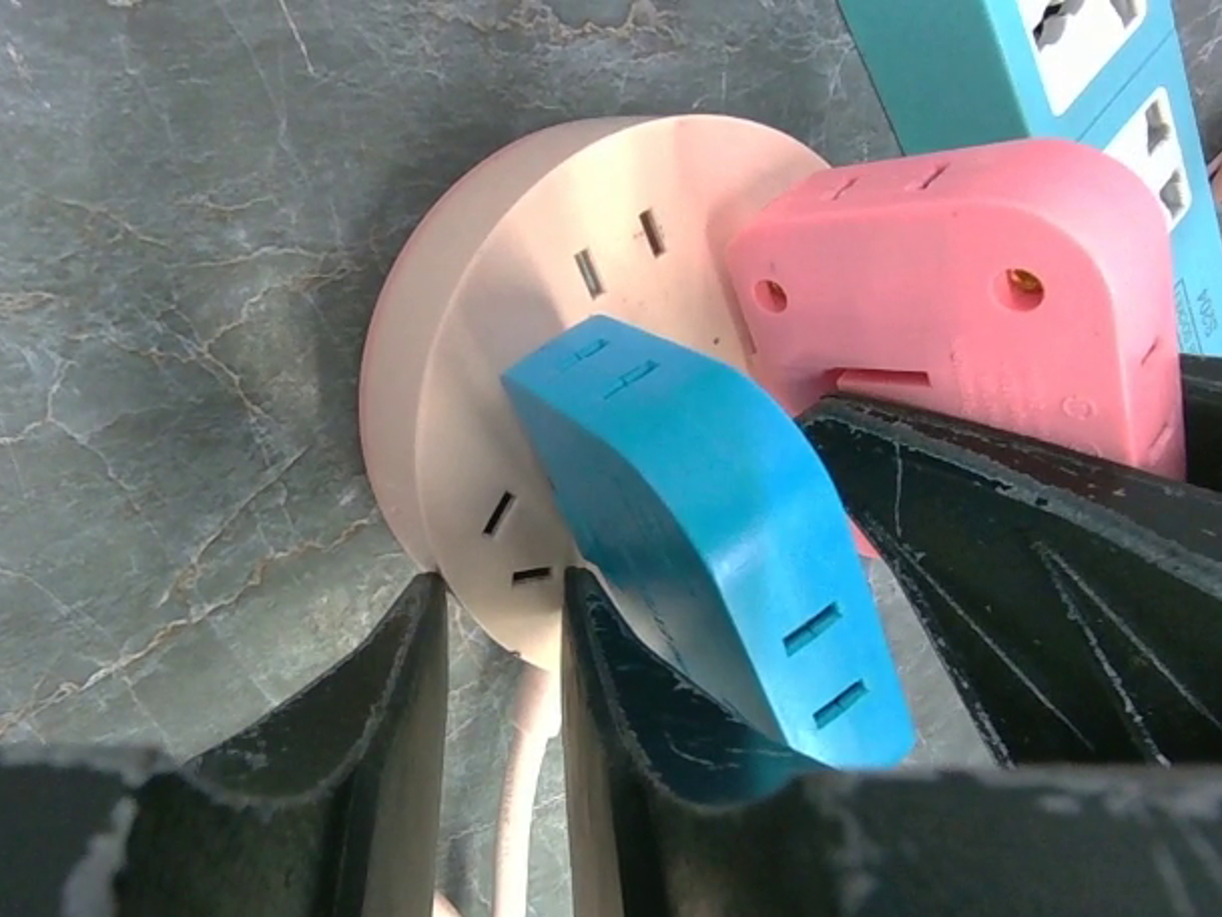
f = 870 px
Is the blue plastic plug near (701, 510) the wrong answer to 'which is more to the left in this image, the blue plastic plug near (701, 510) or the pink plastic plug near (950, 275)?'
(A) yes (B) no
B
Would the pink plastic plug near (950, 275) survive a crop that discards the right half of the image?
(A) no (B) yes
A
